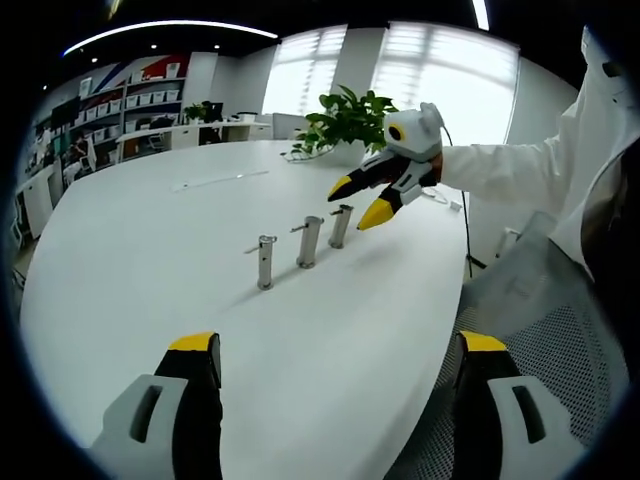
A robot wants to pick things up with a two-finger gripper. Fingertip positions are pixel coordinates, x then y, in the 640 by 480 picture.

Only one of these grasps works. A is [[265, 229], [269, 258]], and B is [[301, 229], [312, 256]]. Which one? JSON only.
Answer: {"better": "B", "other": "misses"}

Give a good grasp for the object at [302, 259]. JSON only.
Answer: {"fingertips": [[283, 235], [336, 246]]}

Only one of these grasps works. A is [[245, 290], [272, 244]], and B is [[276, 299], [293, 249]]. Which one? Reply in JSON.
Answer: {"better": "A", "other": "misses"}

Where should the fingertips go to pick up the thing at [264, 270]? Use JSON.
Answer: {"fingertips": [[237, 257], [289, 273]]}

